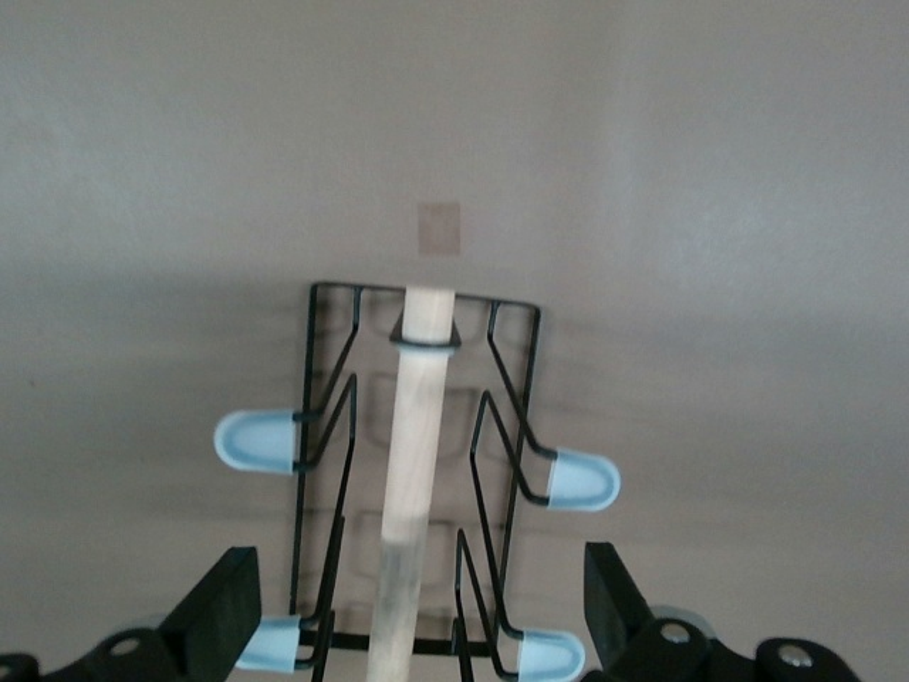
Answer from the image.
Operator: How far are the tips of the gripper jaws from the light wooden rod handle at (405, 469)? Answer in a sentence.
Robot: The separation between the fingertips and the light wooden rod handle at (405, 469) measures 41 mm.
